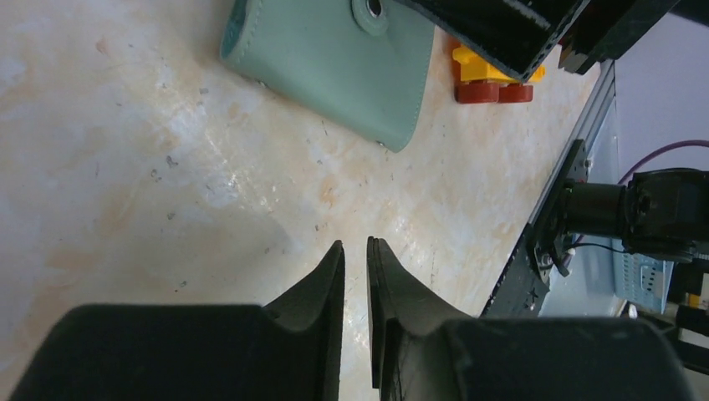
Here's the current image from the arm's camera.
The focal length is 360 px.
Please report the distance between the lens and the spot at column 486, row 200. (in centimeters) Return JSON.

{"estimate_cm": 30.6}

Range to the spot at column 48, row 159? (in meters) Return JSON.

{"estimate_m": 0.102}

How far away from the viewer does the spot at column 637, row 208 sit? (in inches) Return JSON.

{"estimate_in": 14.3}

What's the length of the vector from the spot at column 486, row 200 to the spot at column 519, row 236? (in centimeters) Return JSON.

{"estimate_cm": 9.6}

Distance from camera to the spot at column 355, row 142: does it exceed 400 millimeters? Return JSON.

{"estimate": false}

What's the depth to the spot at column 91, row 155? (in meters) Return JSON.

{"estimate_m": 0.109}

